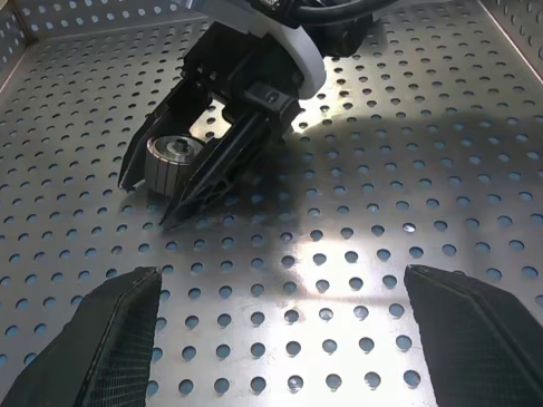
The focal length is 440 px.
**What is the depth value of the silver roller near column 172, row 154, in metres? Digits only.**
0.231

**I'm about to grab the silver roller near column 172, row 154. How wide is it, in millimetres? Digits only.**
26

